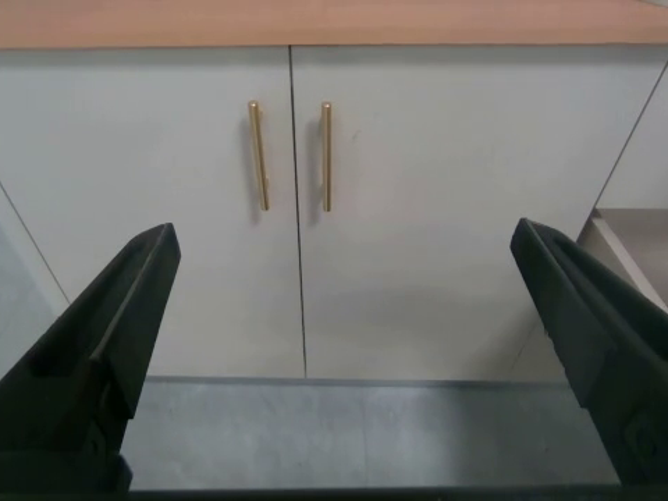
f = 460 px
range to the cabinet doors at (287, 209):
63.2 cm
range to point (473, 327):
83.5 cm
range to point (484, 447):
97.0 cm
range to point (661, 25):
45.9 cm
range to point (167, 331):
82.9 cm
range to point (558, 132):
55.4 cm
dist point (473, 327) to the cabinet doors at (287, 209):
43.2 cm
